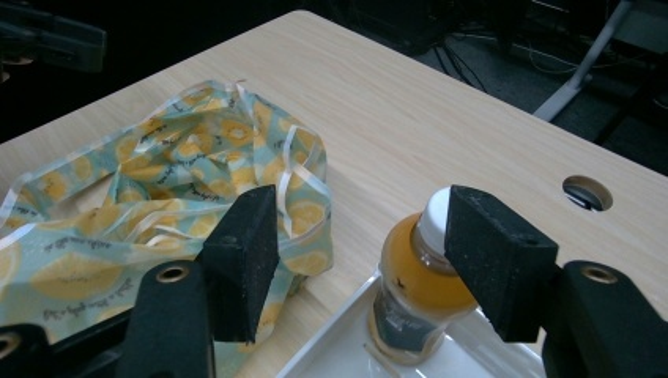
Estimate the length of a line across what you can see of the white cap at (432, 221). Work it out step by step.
Real size ≈ 2.4 cm
Opposite edges: (430, 246), (435, 193)
Size in the image = √((435 − 430)² + (246 − 193)²) = 53 px
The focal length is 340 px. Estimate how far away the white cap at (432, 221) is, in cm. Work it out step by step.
Depth = focal length × real size / size in the image = 340 × 2.4 / 53 = 15.4 cm
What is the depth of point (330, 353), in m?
0.268
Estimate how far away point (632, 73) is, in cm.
155.2
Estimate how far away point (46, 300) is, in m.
0.202
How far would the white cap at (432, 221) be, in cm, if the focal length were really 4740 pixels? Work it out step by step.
Depth = focal length × real size / size in the image = 4740 × 2.4 / 53 = 214.6 cm
